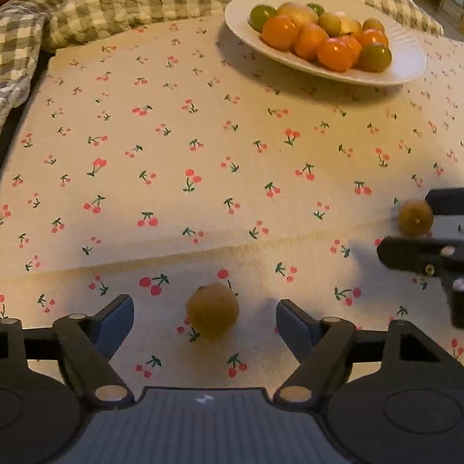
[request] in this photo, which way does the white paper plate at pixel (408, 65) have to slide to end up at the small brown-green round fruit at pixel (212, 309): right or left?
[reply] left
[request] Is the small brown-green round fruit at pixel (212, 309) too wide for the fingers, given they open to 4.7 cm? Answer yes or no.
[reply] No.
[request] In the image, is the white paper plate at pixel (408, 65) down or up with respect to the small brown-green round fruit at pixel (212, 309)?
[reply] up
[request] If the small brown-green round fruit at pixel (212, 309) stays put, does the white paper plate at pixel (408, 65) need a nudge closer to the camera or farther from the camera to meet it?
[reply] closer
